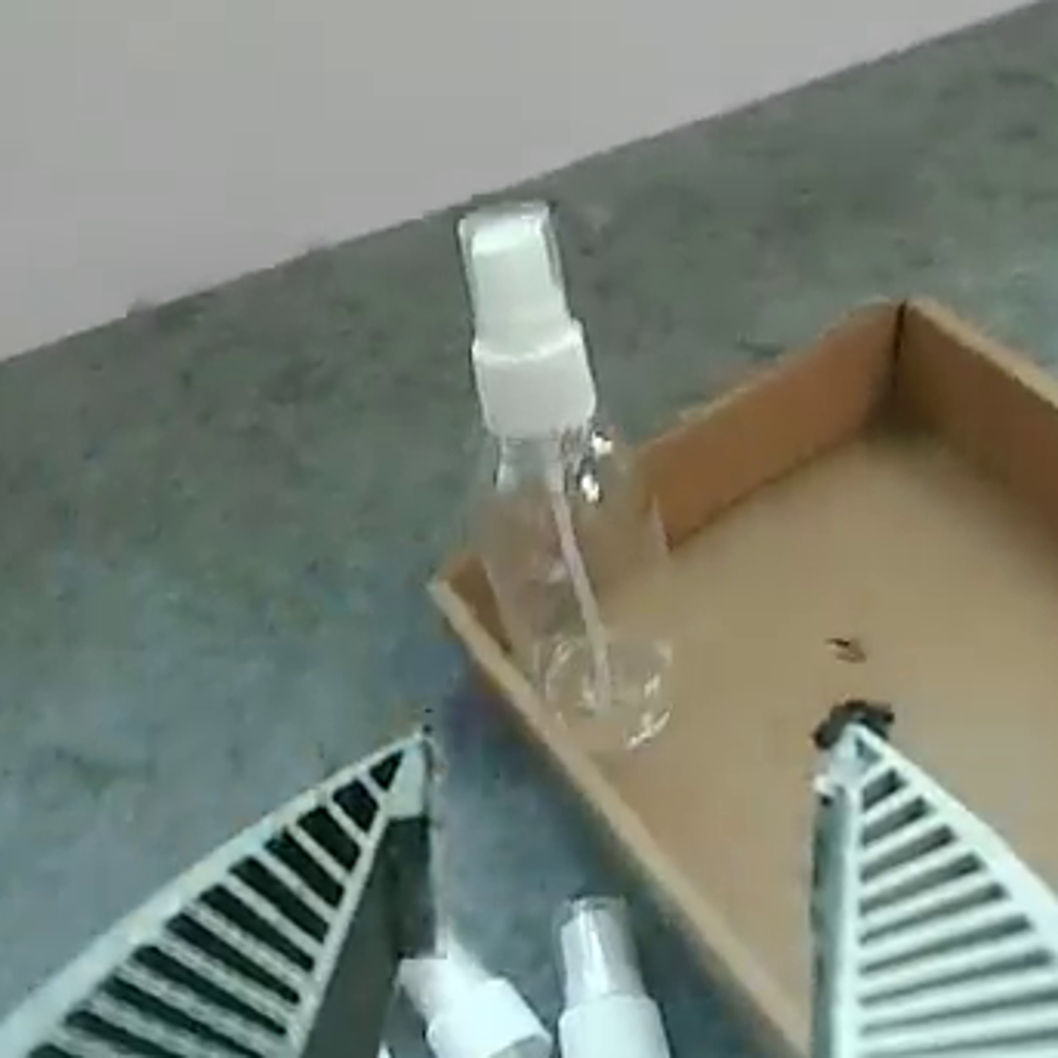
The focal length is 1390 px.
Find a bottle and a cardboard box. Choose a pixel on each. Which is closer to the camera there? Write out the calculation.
Bottle: at (566, 516), depth ≈ 29.1 cm
Cardboard box: at (908, 525), depth ≈ 37.3 cm
Depths: 29.1 < 37.3
Closer to the camera: bottle
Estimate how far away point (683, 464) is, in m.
0.367
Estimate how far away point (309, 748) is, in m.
0.369
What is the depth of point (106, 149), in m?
0.456
